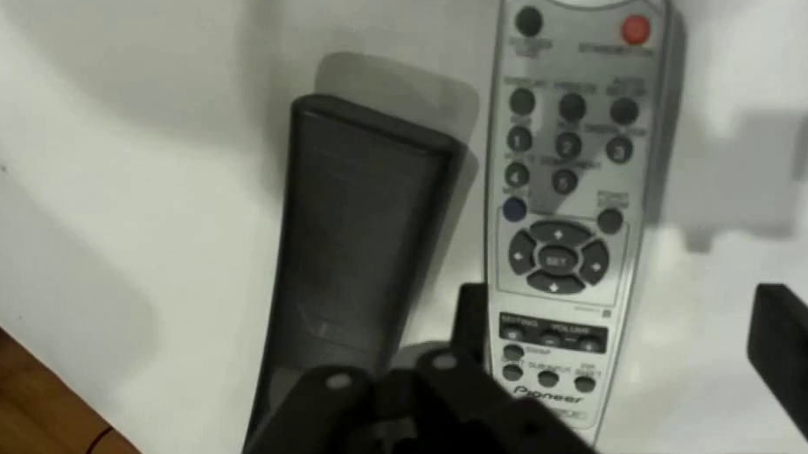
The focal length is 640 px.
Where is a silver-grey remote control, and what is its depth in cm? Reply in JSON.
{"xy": [586, 20], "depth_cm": 16.0}
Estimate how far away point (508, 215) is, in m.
0.185
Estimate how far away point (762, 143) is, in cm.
19.1
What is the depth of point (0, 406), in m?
1.117
